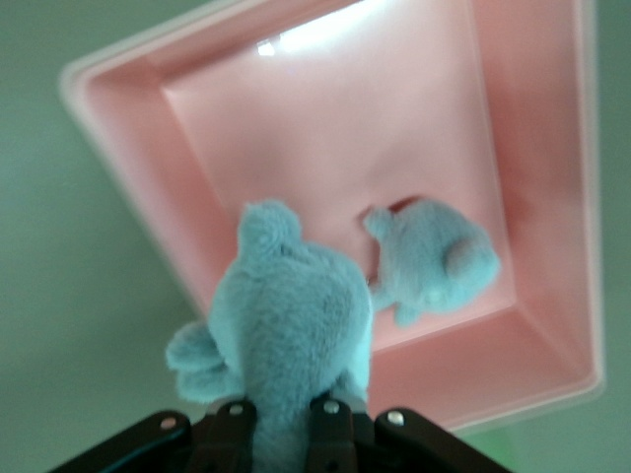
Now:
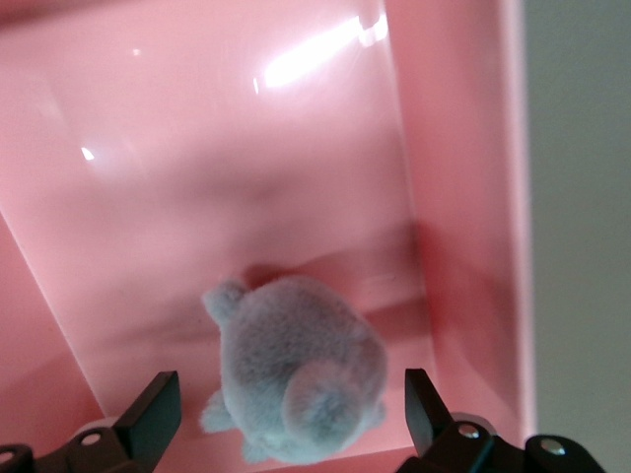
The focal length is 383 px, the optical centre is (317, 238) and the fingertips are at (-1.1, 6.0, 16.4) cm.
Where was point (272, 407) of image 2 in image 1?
[437, 272]
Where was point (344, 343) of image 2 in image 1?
[473, 231]
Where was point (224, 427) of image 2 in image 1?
[384, 305]
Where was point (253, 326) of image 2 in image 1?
[414, 231]
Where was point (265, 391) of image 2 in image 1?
[432, 265]
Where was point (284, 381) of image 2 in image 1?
[443, 257]
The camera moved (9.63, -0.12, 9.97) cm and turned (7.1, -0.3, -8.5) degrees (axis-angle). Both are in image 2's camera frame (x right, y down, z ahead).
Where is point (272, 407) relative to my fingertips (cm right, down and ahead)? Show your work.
Same point in image 1: (437, 272)
Lens distortion: small
Without the rotation = (437, 272) rotated by (-7.1, 0.3, 8.5) degrees = (432, 339)
Shift in x = 432 − 272 = 160 px
Pixels from centre = 432 − 317 = 115 px
Depth = (focal length × move right − pixels from centre × move ahead) / shift = (383 × 9.63 − 115 × 9.97) / 160 = (3688.29 − 1146.55) / 160 = 2541.74 / 160 = 15.9 cm
Right of the camera = (x − centre x) × depth / focal length = (272 − 317) × 15.9 / 383 = -1.9 cm
Down from the camera = (y − centre y) × depth / focal length = (407 − 238) × 15.9 / 383 = 7.0 cm
From the fingertips = (right, down, depth) − fingertips = (-1.9, 7.0, 15.9) − (-1.1, 6.0, 16.4) = (-0.8, 1.0, -0.5) cm
Between the fingers? maybe
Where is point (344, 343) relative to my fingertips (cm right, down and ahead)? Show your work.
Same point in image 1: (473, 231)
Lens distortion: small
Without the rotation = (473, 231) rotated by (-7.1, 0.3, 8.5) degrees = (473, 302)
Shift in x = 473 − 344 = 129 px
Pixels from centre = 473 − 317 = 156 px
Depth = (focal length × move right − pixels from centre × move ahead) / shift = (383 × 9.63 − 156 × 9.97) / 129 = (3688.29 − 1555.32) / 129 = 2132.97 / 129 = 16.5 cm
Right of the camera = (x − centre x) × depth / focal length = (344 − 317) × 16.5 / 383 = 1.2 cm
Down from the camera = (y − centre y) × depth / focal length = (343 − 238) × 16.5 / 383 = 4.5 cm
From the fingertips = (right, down, depth) − fingertips = (1.2, 4.5, 16.5) − (-1.1, 6.0, 16.4) = (2.3, -1.5, 0.1) cm
Between the fingers? maybe
